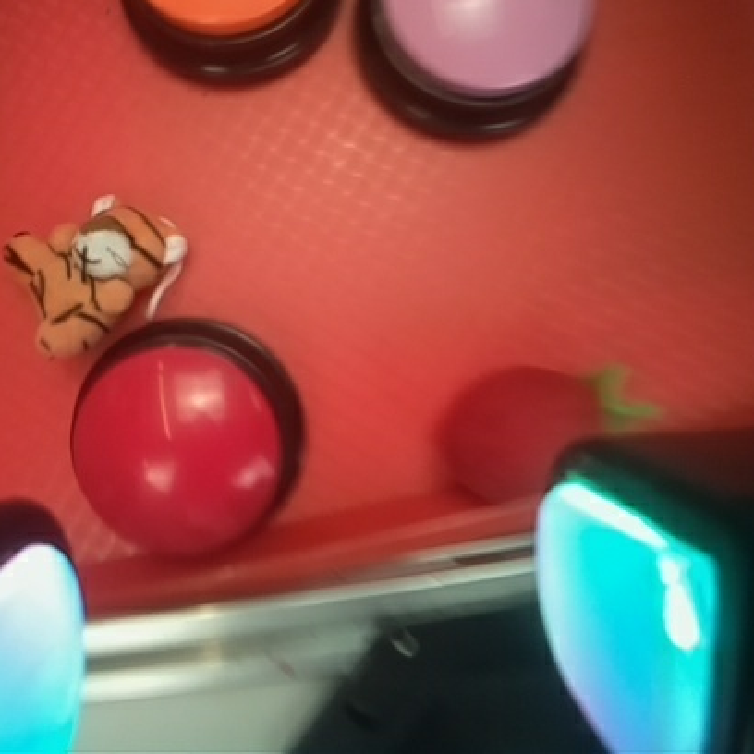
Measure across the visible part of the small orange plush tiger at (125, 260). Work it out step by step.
Physical size ≈ 5.5 cm
Endpoints: (34, 300), (181, 236)
Size in pixels = √((181 − 34)² + (300 − 236)²) = 160 px
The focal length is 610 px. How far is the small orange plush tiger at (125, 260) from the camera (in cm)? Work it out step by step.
Distance = focal length × physical size / size in pixels = 610 × 5.5 / 160 = 21.0 cm
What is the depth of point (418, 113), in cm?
21.7
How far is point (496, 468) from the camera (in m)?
0.20
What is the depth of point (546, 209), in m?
0.23
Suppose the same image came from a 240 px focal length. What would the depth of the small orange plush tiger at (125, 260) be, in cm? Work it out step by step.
Distance = focal length × physical size / size in pixels = 240 × 5.5 / 160 = 8.2 cm
